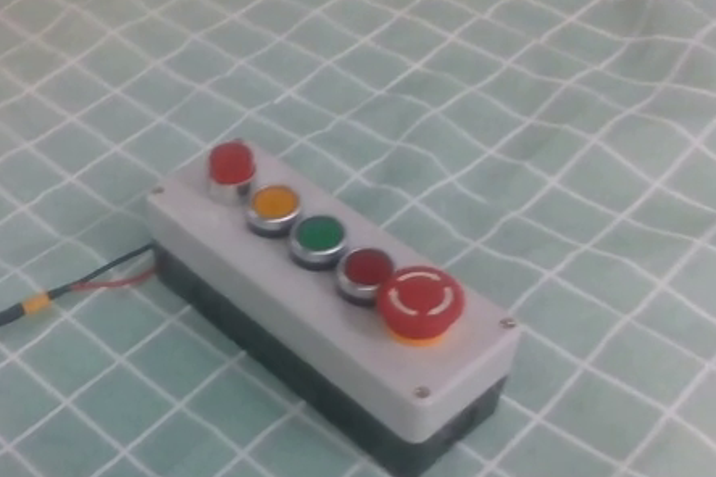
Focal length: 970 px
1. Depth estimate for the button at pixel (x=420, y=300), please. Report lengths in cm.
44.3 centimeters
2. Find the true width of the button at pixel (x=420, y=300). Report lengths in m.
0.039 meters
